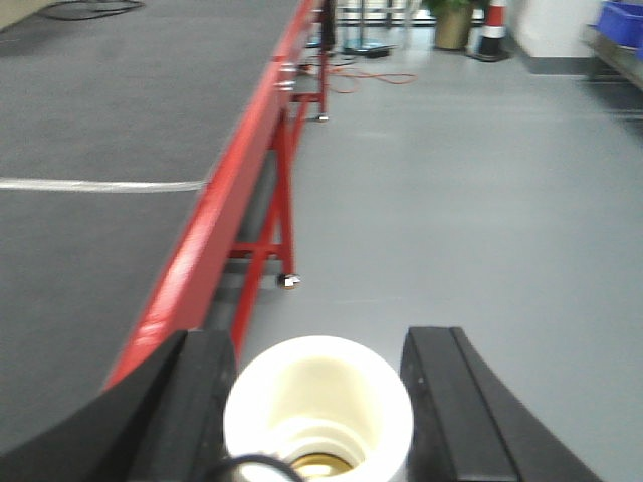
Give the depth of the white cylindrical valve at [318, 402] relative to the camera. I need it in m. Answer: Roughly 0.17 metres
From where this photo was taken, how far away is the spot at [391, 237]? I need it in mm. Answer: Roughly 1896 millimetres
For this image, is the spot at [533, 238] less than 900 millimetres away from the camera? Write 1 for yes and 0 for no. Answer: 0
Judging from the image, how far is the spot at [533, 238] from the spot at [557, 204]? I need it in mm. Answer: Roughly 274 millimetres
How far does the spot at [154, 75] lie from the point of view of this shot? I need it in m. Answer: Roughly 1.19 metres
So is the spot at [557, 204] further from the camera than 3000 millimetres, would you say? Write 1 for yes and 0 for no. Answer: 0
